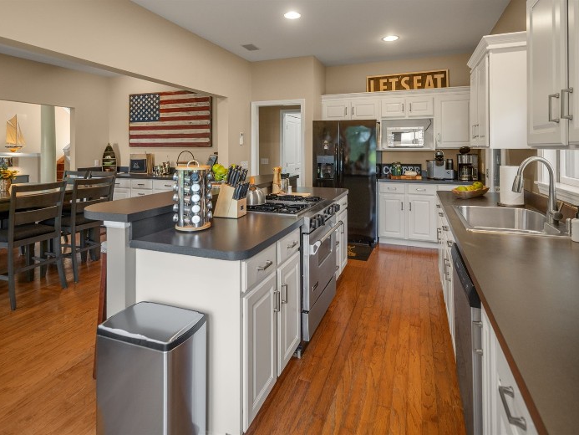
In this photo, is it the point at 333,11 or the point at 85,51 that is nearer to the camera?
the point at 85,51

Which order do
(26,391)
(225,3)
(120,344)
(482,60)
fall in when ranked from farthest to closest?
(225,3) > (482,60) > (26,391) > (120,344)

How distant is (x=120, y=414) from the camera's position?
1503 mm

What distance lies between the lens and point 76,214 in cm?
419

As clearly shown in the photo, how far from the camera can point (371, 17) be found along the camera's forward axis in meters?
4.12

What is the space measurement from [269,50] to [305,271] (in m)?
3.95

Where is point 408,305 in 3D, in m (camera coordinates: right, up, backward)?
(1.04, -0.77, -3.31)

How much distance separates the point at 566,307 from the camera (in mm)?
1059

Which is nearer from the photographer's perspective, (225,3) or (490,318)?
(490,318)

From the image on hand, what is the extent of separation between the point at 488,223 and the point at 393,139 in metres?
3.21

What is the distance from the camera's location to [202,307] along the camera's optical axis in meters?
1.69

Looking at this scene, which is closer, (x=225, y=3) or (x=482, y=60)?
(x=482, y=60)

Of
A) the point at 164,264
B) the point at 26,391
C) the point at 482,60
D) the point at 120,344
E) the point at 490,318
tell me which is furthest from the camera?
the point at 482,60

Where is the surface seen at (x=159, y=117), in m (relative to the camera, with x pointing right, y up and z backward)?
(-2.28, 1.75, -6.64)

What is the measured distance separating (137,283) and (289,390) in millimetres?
1015

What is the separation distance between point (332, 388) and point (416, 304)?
4.94 feet

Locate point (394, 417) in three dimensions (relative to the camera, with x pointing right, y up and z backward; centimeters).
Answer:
(52, -99, -188)

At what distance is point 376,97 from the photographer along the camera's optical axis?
5.68 meters

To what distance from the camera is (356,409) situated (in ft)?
6.39

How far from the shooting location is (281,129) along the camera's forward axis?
6.92m

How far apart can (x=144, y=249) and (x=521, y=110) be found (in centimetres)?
289

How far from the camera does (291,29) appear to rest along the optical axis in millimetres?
4493

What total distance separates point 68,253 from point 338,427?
127 inches
